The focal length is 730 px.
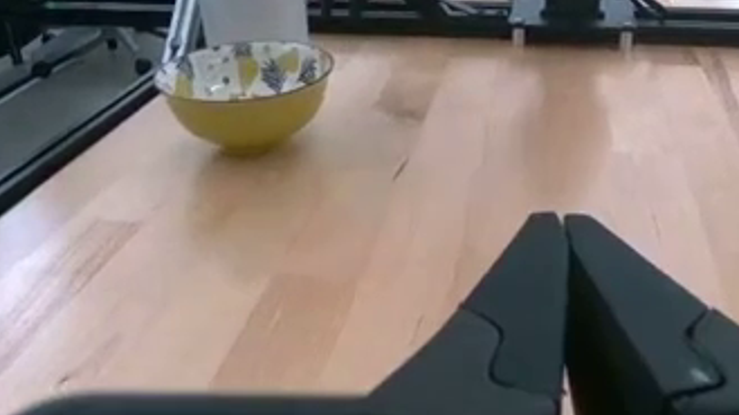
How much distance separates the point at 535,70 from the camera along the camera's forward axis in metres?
0.660

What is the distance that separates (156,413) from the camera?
0.123 feet

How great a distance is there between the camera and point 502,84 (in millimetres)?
640

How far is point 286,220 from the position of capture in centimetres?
48.1

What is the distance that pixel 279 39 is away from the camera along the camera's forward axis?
691 millimetres

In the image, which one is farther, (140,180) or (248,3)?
(248,3)

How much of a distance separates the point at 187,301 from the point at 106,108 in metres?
0.264

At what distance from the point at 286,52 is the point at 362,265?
0.224m

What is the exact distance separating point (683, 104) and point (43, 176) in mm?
495

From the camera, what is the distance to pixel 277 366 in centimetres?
37.0

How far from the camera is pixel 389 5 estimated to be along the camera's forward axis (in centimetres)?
78.0

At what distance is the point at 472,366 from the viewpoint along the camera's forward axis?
6.4cm

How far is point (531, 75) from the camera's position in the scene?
0.656 metres

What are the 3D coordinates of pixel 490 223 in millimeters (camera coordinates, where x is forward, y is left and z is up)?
(459, -78, -10)

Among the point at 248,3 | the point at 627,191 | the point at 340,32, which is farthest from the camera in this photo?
the point at 340,32

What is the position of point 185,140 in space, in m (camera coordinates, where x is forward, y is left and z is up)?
(0.586, 0.138, 0.053)

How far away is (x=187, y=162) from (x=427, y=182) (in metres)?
0.179

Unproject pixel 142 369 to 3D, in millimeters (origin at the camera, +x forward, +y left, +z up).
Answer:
(379, 106, -76)

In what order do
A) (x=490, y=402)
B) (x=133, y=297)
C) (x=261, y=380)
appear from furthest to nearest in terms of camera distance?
(x=133, y=297) > (x=261, y=380) > (x=490, y=402)

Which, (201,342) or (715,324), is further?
(201,342)

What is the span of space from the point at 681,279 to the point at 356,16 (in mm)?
478

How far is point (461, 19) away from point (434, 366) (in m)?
0.719

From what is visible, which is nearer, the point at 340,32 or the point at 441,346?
the point at 441,346
